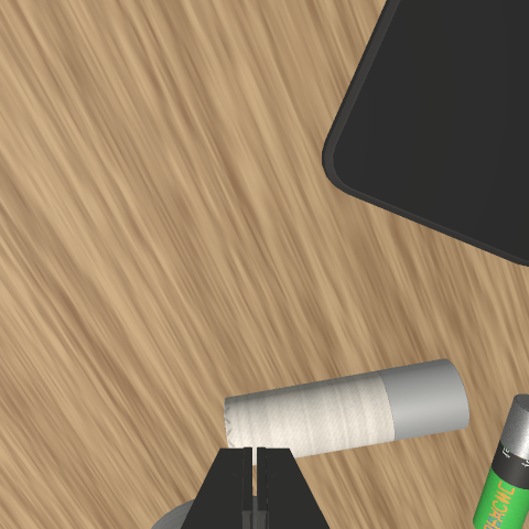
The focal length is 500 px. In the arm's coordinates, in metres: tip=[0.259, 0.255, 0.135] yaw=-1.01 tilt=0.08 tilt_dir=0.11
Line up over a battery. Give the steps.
Battery: at (349, 410)
Spot straight below the gripper: (246, 322)
Gap right in the image ≈ 0.029 m
Gap up in the image ≈ -0.020 m
Image right, in the arm's axes = (cos(yaw), sin(yaw)) = (cos(-1.01), sin(-1.01)) = (0.532, -0.847)
Image up, in the arm's axes = (-sin(yaw), cos(yaw)) = (0.847, 0.532)
Move = gap right × image right + gap up × image up = 0.029 × (0.532, -0.847) + (-0.020) × (0.847, 0.532) = (-0.002, -0.035) m
Goal = tip + move = (0.259, 0.255) + (-0.002, -0.035) = (0.257, 0.220) m
Length of the move = √((-0.002)² + (-0.035)²) = 0.035 m
Lined up to begin with (within 0.02 m)? 0.035 ≥ 0.02, so no
